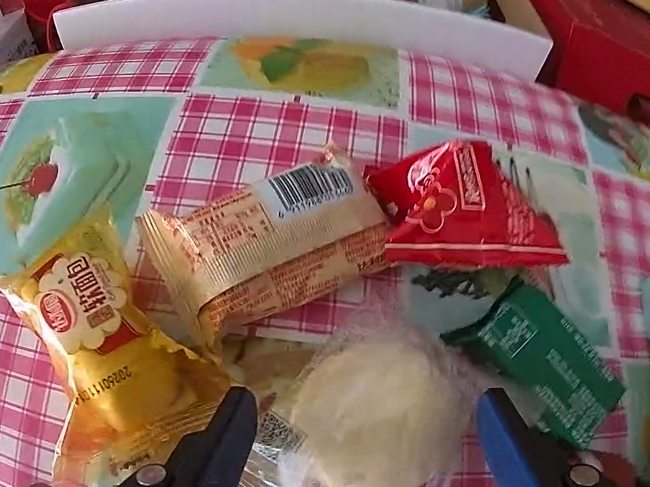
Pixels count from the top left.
The horizontal direction the beige cake bar must move in the image to reach the red triangular packet located at (x=466, y=211) is right.
The answer for where the red triangular packet located at (x=466, y=211) is vertically in the image relative to the white board located at (x=297, y=11) is down.
The side of the image the yellow bread packet located at (x=97, y=317) must move toward to reach the red triangular packet located at (x=466, y=211) is the right.
